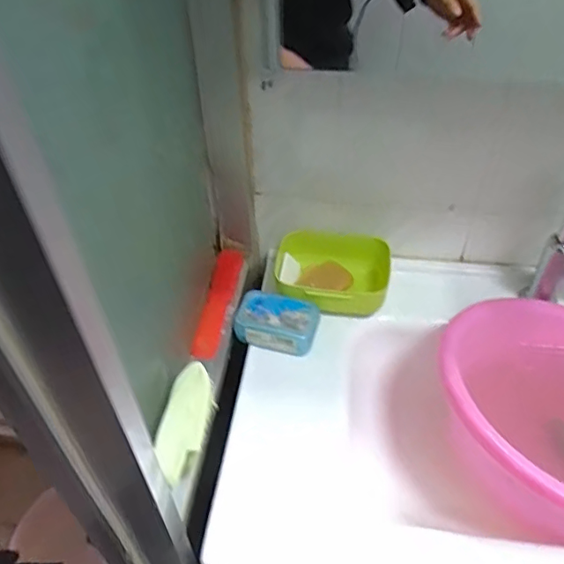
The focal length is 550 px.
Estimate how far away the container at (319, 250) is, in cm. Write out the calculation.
Edges: (274, 273), (390, 273)
Physical size ≈ 17.0 cm
Apparent size = 390 - 274 = 116 px
Distance = focal length · physical size / apparent size = 550 · 17.0 / 116 = 80.6 cm
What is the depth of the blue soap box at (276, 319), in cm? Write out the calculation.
Edges: (236, 313), (315, 332)
Physical size ≈ 11.2 cm
Apparent size = √((315 - 236)² + (332 - 313)²) = 81 px
Distance = focal length · physical size / apparent size = 550 · 11.2 / 81 = 76.0 cm
